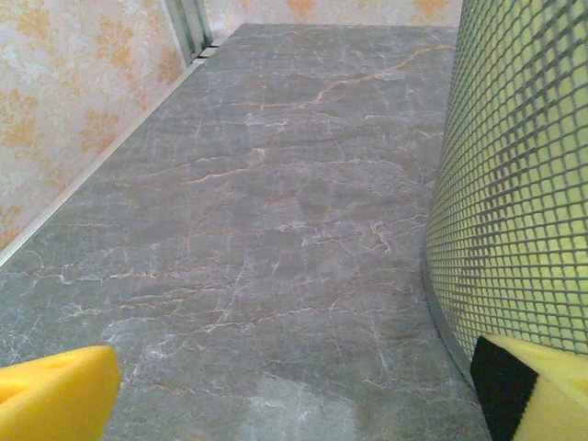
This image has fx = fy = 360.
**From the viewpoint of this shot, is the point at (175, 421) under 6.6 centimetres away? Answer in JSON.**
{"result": false}

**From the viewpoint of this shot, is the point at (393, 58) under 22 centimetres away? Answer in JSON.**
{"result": false}

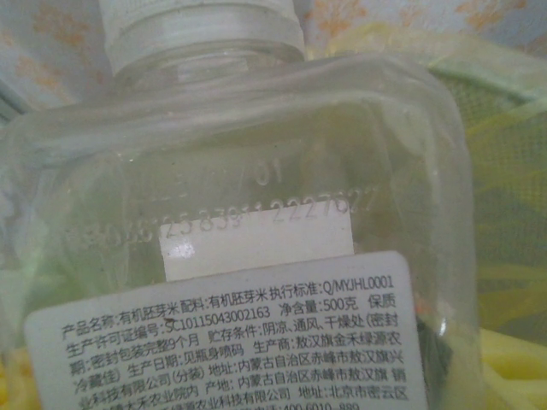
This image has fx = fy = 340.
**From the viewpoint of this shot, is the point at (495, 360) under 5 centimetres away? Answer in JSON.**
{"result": false}

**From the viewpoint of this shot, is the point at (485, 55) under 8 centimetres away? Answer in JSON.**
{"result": false}

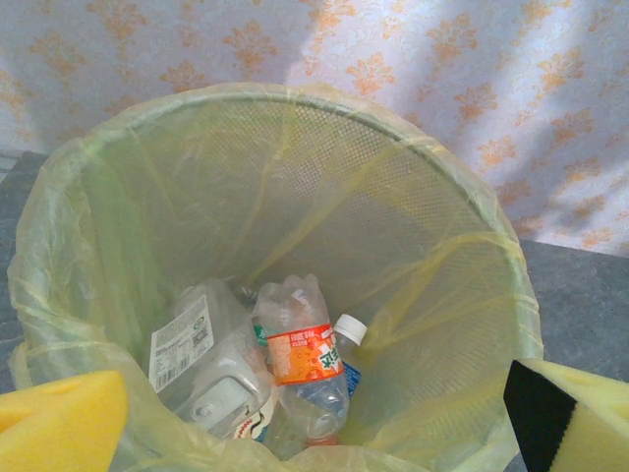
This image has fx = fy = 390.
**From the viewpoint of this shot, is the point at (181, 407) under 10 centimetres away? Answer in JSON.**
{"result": false}

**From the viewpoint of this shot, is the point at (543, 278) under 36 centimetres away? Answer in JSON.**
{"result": false}

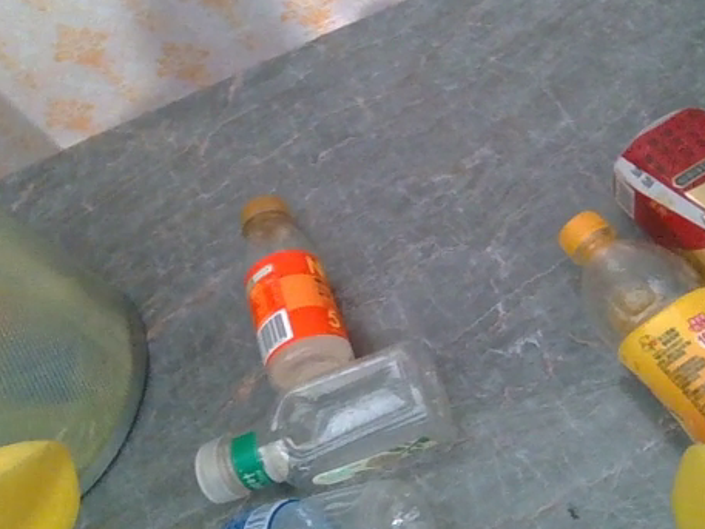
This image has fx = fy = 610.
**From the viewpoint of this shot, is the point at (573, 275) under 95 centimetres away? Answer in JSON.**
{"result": true}

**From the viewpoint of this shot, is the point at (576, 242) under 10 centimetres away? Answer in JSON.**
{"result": false}

